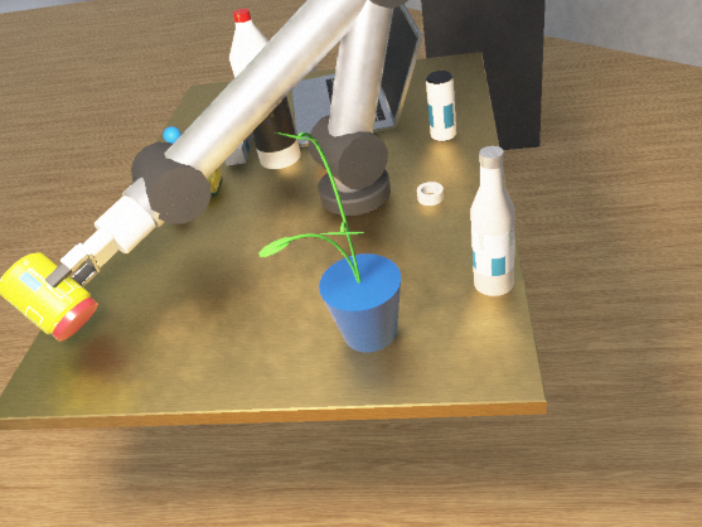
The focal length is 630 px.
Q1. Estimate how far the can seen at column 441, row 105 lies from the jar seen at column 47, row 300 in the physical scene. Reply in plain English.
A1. Roughly 30.7 in.

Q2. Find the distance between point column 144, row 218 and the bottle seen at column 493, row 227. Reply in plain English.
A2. About 21.6 in apart.

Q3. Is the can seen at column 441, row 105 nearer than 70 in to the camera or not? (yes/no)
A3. Yes.

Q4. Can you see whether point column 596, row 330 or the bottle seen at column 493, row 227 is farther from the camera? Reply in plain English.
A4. The farther one is point column 596, row 330.

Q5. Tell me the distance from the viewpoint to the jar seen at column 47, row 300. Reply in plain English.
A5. I'd say 36.5 in.

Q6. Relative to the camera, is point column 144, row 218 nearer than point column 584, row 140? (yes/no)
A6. Yes.

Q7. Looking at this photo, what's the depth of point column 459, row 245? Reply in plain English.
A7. That's 40.4 in.

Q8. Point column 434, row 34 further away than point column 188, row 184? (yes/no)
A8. Yes.

